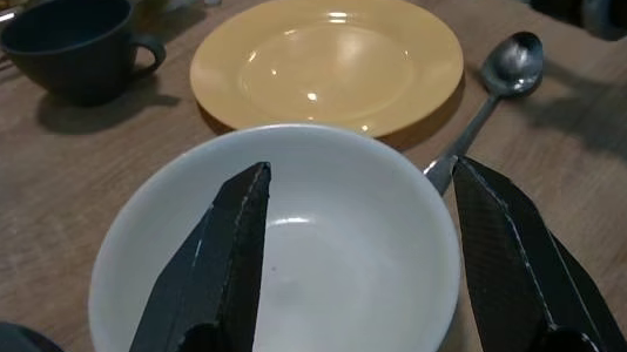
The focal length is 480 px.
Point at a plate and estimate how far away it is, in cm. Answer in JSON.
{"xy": [359, 62], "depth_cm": 39.0}
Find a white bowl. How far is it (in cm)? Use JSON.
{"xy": [362, 262], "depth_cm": 22.8}
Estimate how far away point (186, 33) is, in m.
0.451
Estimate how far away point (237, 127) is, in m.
0.329
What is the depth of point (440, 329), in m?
0.181
